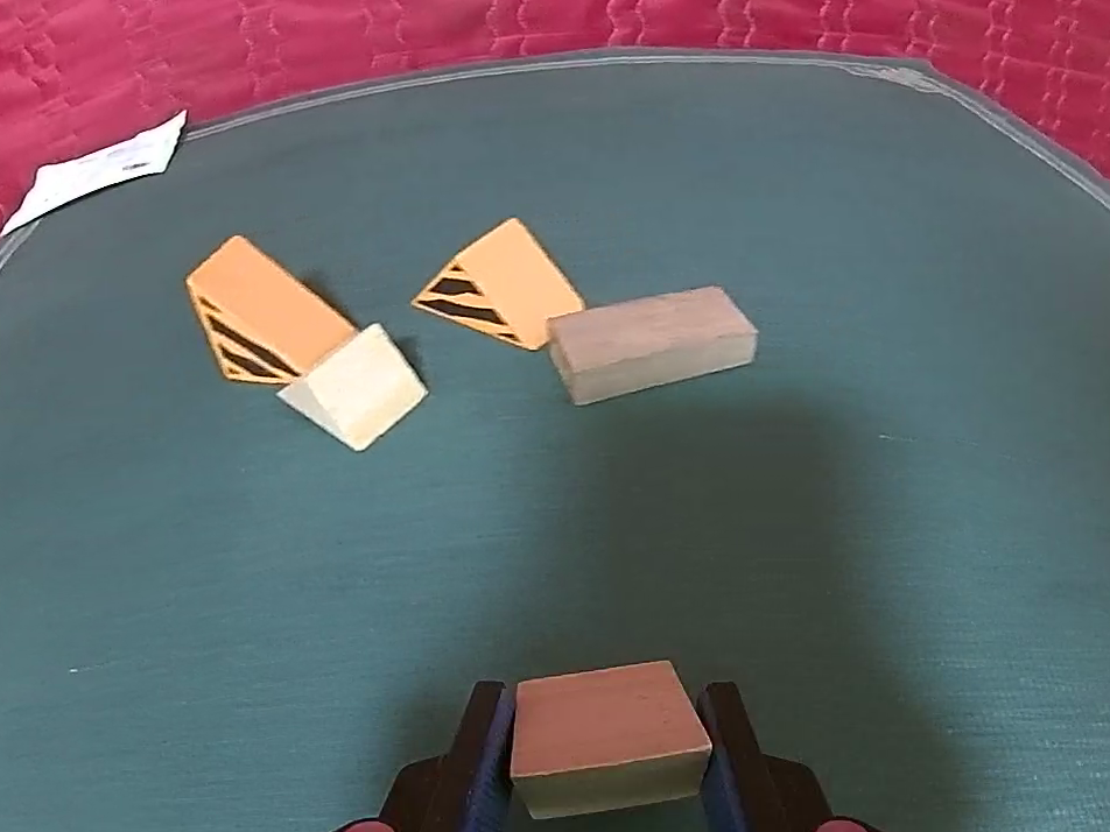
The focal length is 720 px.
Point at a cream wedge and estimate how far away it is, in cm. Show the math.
Location: (358, 394)
Endpoints: (316, 425), (405, 357)
Apparent size = sqrt((405 - 316)^2 + (425 - 357)^2) = 112 px
Real size ≈ 3.3 cm
Depth = focal length * real size / apparent size = 720 * 3.3 / 112 = 21.2 cm
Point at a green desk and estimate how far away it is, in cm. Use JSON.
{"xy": [23, 745], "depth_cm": 13.5}
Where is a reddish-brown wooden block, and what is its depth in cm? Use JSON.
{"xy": [608, 726], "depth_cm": 11.1}
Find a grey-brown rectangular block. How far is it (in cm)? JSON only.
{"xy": [654, 344], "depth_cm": 20.9}
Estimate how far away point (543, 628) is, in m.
0.163
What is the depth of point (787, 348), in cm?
23.0
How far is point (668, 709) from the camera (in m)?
0.113
